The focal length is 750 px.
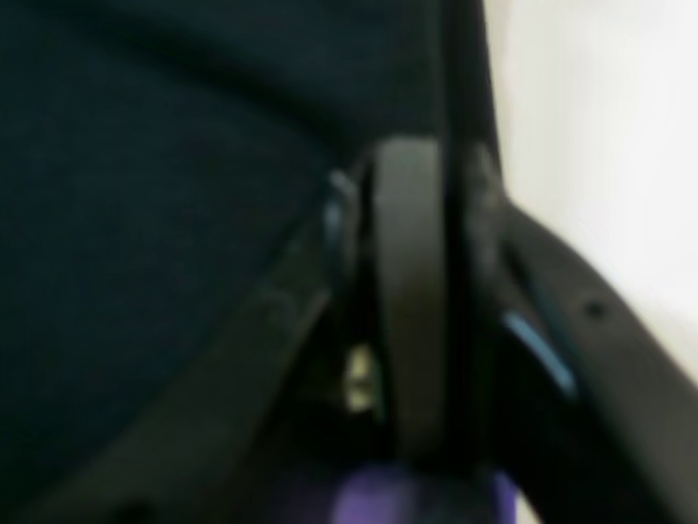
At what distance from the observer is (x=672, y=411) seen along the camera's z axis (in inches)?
2.57

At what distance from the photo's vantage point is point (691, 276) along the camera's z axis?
4.95 inches

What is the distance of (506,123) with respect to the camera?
147 millimetres

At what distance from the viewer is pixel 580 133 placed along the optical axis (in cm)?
14.1

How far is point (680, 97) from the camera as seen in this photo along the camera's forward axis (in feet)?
0.443

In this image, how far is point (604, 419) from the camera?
0.216 ft

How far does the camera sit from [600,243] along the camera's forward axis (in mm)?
134

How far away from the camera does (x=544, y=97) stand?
0.478 feet
